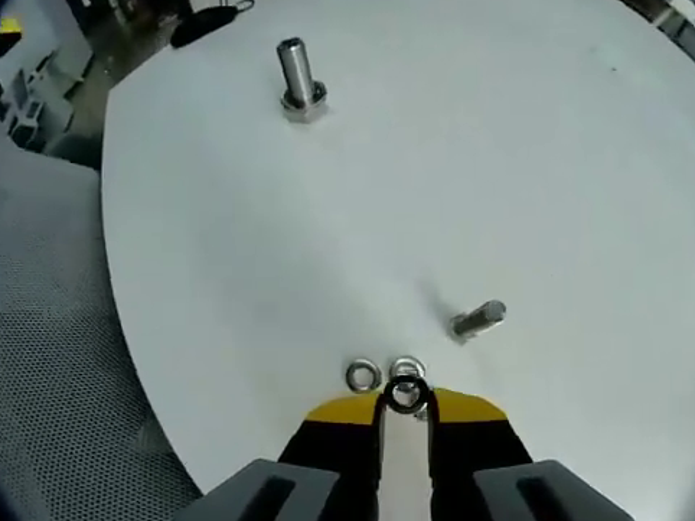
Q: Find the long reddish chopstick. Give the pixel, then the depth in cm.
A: The camera can't see the long reddish chopstick from here.
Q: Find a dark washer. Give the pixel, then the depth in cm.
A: (408, 393), 11 cm
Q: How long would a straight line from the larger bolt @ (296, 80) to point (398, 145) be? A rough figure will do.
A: The Euclidean distance from the larger bolt @ (296, 80) to point (398, 145) measures 9 cm.
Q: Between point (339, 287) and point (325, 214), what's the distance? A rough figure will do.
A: The distance separating point (339, 287) and point (325, 214) is roughly 5 cm.
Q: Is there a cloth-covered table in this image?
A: No
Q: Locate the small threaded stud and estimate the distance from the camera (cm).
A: (479, 321), 11 cm
